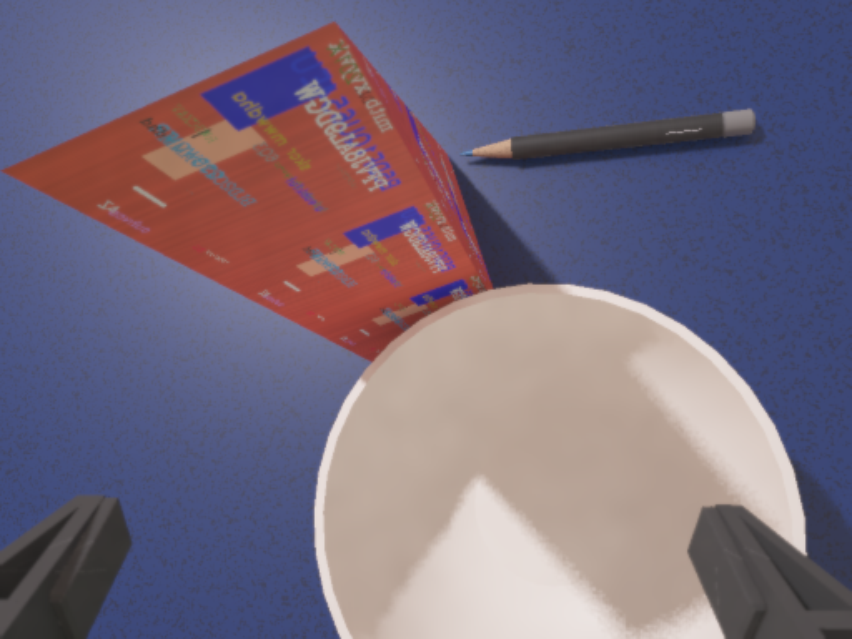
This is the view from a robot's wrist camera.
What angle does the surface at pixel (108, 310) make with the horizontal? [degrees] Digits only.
0
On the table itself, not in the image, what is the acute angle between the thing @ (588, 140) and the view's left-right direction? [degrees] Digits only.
1
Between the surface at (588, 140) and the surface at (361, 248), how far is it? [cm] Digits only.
13.9
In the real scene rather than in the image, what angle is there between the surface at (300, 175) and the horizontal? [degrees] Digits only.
90
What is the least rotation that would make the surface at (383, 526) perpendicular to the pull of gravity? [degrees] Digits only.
59
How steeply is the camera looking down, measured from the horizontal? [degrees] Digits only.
70
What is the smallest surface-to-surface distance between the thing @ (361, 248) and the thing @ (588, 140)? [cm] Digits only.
0.5
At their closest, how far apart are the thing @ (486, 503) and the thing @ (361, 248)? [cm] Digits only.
0.4
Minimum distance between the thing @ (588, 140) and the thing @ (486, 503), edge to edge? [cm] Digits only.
8.1
